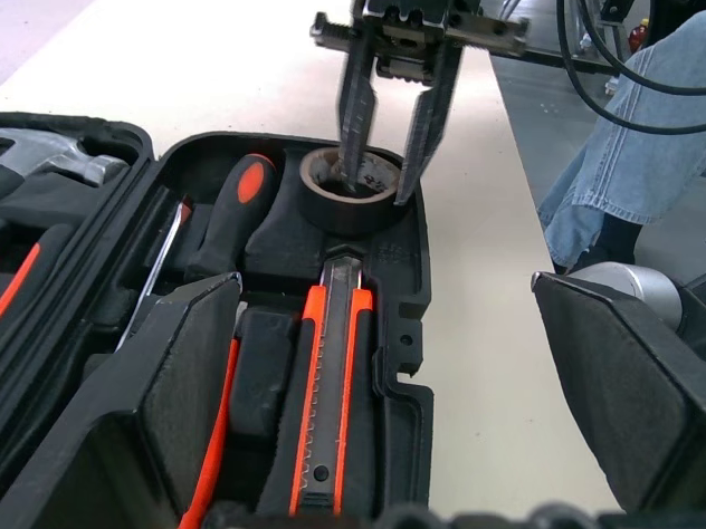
Prompt: Checking: how far is the surface at x=343, y=314 from my camera right now? Use centimetres. Roughly is fine.
Response: 19 cm

Prompt: Checking: how far is the surface at x=76, y=416 from my camera right now? Use centimetres. Roughly is fine.
Response: 6 cm

Prompt: Checking: how far is the surface at x=412, y=152 from my camera right now? Use centimetres. Roughly is fine.
Response: 20 cm

